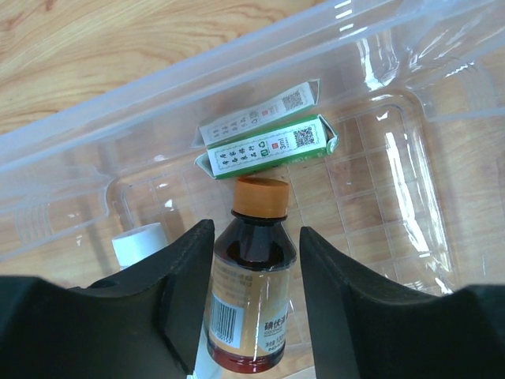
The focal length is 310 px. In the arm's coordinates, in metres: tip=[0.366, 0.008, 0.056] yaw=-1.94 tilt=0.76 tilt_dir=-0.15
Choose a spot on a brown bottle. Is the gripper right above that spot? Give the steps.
Brown bottle: at (255, 252)
Spot straight below the gripper: (256, 229)
Gap right in the picture: about 0.000 m
Gap up in the picture: about -0.009 m
Picture right, in the arm's axes = (cos(yaw), sin(yaw)) = (cos(-1.94), sin(-1.94)) = (-0.361, -0.933)
Picture up, in the arm's axes = (-sin(yaw), cos(yaw)) = (0.933, -0.361)
Move = gap right * picture right + gap up * picture up = 0.000 * (-0.361, -0.933) + (-0.009) * (0.933, -0.361) = (-0.008, 0.003) m
New position = tip + move = (0.366, 0.008) + (-0.008, 0.003) = (0.358, 0.011) m
Distance to move = sqrt((-0.008)^2 + 0.003^2) = 0.009 m
Lined up (within 0.02 m)? 0.009 < 0.02, so yes
